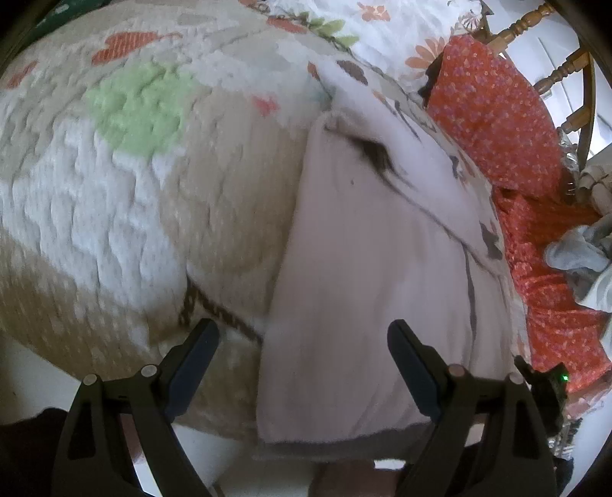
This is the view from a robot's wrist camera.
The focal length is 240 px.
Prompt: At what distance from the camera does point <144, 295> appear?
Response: roughly 94 millimeters

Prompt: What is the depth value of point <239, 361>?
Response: roughly 114 millimeters

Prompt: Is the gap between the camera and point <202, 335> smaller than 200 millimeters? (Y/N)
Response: Y

